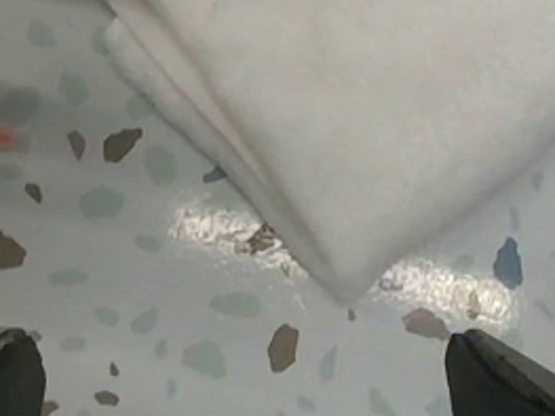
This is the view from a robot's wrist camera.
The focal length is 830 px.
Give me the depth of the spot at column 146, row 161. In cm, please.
36.6
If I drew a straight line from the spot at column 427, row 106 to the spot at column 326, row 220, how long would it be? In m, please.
0.061
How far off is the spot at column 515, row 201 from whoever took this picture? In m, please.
0.364
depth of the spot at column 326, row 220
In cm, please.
32.1
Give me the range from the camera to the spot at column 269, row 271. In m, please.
0.358
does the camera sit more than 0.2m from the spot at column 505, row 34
Yes
